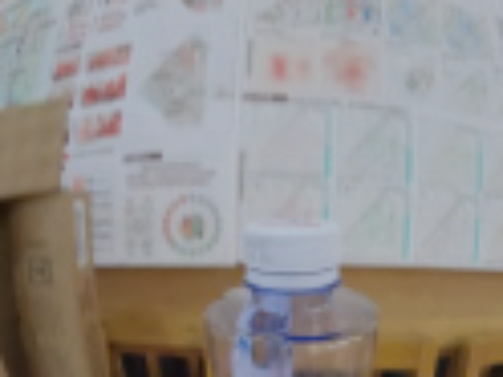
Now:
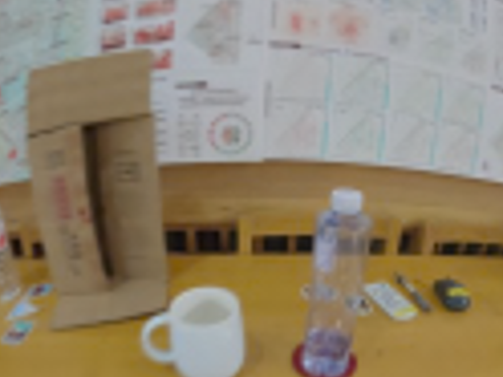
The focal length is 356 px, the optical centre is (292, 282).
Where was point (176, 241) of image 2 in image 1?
[135, 366]
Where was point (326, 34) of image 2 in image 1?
[320, 81]
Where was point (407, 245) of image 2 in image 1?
[445, 374]
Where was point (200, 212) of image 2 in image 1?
[162, 333]
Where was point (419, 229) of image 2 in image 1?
[461, 350]
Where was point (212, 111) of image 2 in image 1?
[168, 193]
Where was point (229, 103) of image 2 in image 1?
[189, 181]
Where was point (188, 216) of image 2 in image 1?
[147, 337]
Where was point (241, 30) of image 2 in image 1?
[206, 80]
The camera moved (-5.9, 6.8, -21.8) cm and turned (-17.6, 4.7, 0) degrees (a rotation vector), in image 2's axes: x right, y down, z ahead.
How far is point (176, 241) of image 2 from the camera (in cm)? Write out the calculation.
Match in image 1: (135, 366)
Lens distortion: too large to triangulate
Depth by eye ≈ 78.1 cm
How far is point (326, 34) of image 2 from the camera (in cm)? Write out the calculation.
Match in image 1: (320, 81)
Lens distortion: too large to triangulate
Depth by eye ≈ 56.2 cm
